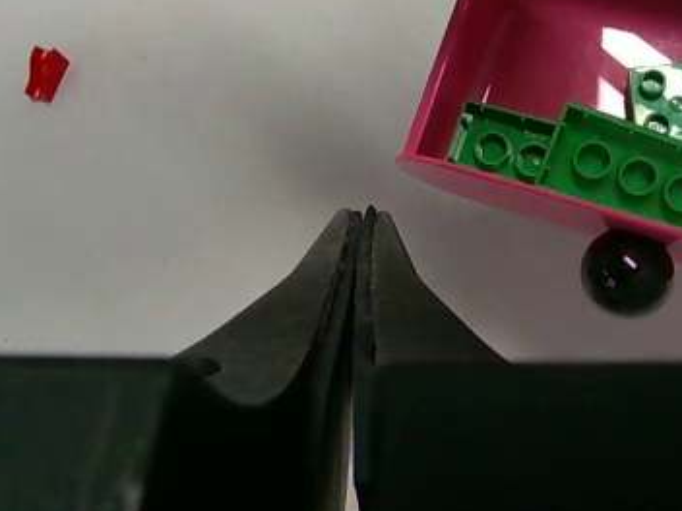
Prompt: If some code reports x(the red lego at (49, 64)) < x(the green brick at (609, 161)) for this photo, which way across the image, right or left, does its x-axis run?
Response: right

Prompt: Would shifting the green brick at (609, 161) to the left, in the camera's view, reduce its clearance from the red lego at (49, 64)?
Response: yes

